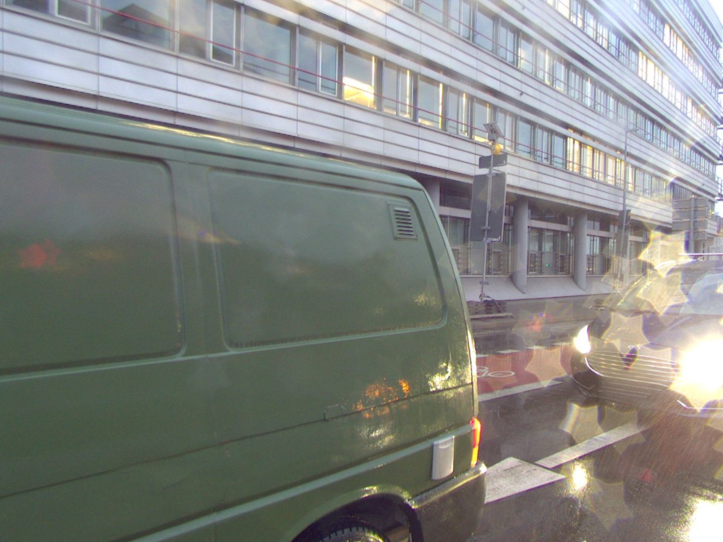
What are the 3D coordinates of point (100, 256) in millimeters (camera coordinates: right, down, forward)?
(-598, -33, 1176)

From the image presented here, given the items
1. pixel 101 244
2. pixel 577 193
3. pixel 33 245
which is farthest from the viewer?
pixel 577 193

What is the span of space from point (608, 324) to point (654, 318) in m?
0.45

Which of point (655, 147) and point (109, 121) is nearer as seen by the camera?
point (109, 121)

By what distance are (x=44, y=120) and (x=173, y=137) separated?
324 millimetres

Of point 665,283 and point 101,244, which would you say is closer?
point 101,244

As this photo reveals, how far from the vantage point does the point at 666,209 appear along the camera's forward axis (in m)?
32.0

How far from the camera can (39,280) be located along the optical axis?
1.06m

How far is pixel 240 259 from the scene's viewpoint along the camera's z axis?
140 cm

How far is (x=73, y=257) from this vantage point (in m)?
1.14

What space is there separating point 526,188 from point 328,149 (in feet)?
64.8

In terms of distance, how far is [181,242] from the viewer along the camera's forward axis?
1.41m

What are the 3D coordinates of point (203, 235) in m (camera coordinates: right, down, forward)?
(-0.40, -0.09, 1.30)

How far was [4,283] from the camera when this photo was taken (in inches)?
40.3

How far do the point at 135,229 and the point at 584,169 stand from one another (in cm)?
2558

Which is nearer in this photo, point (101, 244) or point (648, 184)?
point (101, 244)

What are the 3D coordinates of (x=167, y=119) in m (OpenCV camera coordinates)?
(-0.56, -0.42, 1.46)

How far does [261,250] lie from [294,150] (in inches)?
16.6

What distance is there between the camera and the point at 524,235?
21053 mm

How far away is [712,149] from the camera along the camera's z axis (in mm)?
40802

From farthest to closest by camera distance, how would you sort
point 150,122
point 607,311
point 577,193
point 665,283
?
1. point 577,193
2. point 665,283
3. point 607,311
4. point 150,122

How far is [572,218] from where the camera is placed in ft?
83.2

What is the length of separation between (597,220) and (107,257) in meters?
30.0
